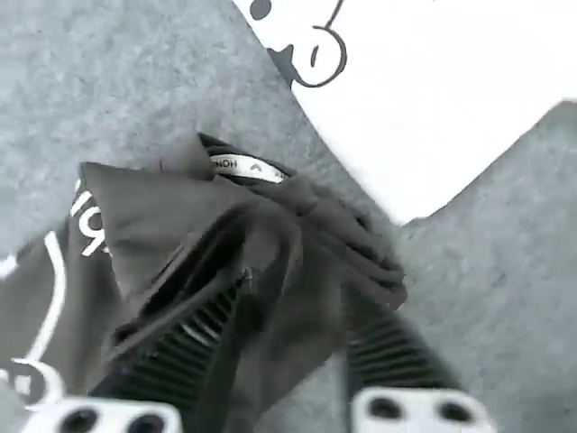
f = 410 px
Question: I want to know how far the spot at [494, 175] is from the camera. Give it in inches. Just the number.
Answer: 8.6

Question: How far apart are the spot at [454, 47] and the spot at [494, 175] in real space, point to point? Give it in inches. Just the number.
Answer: 2.8

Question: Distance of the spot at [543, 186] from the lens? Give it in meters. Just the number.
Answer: 0.221

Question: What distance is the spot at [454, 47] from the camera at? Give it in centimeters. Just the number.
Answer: 19.2

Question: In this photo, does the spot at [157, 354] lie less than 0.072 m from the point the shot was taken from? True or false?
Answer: False

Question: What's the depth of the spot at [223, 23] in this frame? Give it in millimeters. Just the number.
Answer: 203

